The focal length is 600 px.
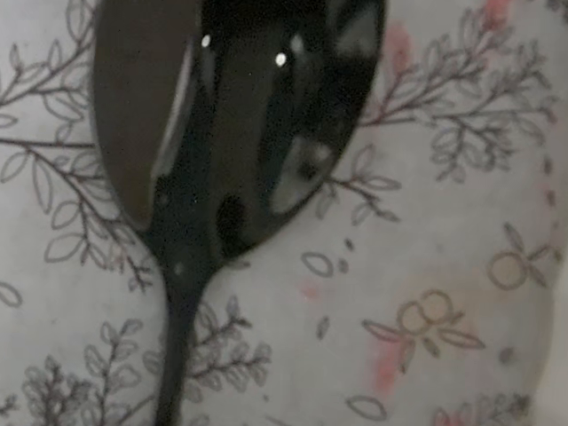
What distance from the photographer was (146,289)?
9.3 centimetres

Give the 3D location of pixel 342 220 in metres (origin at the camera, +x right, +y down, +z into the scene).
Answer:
(0.008, 0.001, 0.101)

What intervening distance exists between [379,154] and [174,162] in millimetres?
35

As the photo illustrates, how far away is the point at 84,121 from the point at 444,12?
0.06 metres

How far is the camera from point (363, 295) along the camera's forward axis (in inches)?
4.07

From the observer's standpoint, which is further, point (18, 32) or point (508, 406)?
point (508, 406)

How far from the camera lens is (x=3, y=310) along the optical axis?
0.09 metres

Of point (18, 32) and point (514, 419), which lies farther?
point (514, 419)

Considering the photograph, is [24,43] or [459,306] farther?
[459,306]

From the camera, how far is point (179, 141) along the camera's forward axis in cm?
8.3

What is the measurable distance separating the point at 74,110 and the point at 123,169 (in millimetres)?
13

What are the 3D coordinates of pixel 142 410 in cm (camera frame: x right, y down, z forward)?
(-2.3, 3.0, 9.5)

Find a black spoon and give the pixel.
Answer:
(241, 37)

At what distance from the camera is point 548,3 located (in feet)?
0.35

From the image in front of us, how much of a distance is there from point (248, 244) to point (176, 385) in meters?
0.03

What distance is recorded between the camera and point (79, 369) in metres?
0.09

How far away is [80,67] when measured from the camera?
0.09 metres

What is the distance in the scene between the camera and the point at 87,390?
0.302ft
